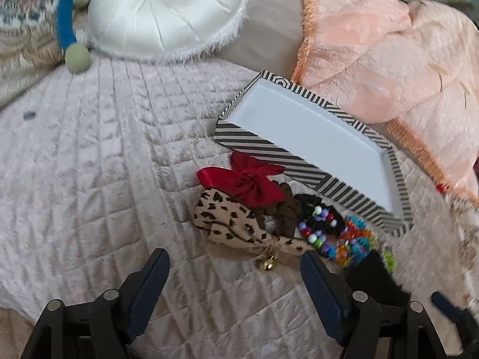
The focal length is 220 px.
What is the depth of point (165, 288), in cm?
16.4
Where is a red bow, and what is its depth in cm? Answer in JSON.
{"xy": [247, 184], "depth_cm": 20.9}
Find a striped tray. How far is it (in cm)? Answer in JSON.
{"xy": [230, 135], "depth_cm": 25.4}
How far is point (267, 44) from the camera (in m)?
0.444
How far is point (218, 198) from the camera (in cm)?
17.6
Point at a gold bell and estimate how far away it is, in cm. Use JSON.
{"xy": [269, 264], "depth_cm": 18.3}
